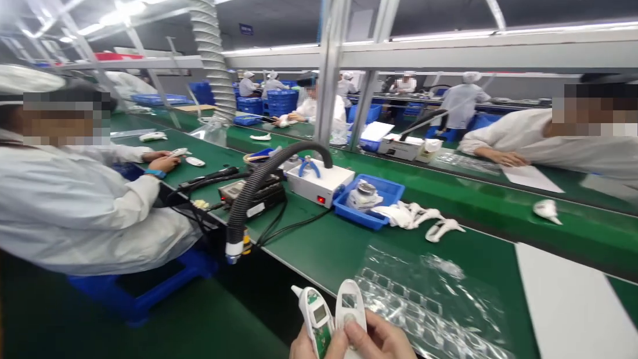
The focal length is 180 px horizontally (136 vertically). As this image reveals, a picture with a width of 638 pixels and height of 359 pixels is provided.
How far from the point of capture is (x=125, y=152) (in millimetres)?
672

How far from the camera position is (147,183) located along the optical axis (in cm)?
54.8

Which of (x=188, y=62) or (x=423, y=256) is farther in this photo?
(x=188, y=62)

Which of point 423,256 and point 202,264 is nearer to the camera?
point 423,256

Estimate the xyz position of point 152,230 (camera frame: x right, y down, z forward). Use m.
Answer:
(-0.582, 0.237, 0.596)

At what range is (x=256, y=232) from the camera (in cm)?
44.8

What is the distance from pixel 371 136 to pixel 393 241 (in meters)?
0.78

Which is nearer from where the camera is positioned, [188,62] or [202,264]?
[188,62]

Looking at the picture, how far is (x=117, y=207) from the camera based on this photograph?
0.46 metres

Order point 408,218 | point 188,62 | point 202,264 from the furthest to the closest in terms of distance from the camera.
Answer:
point 202,264
point 188,62
point 408,218

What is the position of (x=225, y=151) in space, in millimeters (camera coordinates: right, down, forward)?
(-478, -187, 867)

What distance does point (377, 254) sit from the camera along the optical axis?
43.5 cm

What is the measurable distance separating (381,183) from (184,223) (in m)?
0.76

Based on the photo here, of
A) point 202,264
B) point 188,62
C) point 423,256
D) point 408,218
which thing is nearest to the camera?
point 423,256

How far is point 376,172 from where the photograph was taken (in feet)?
3.34

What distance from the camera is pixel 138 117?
1.50 metres

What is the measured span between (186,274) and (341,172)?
0.98 metres

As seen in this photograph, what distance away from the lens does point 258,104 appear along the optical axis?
422.2 centimetres

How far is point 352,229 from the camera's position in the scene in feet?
1.60

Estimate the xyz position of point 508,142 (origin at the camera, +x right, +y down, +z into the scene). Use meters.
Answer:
(0.884, -0.234, 0.929)

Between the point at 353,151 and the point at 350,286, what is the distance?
771mm

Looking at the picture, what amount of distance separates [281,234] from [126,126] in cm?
206.9

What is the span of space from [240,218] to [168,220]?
0.57 metres
